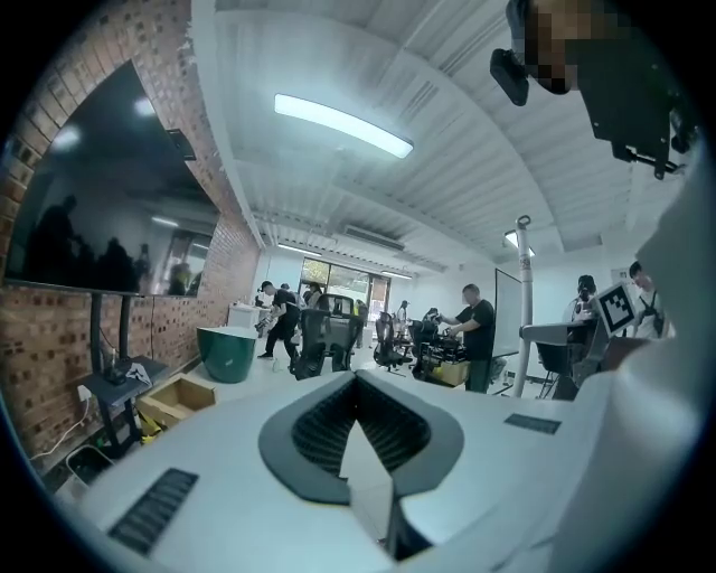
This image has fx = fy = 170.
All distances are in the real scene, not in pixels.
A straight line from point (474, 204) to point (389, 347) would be three hundred seven centimetres long.
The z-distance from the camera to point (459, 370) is one hundred seventy-three centimetres.
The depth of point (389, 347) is two hundred eighty-nine centimetres.
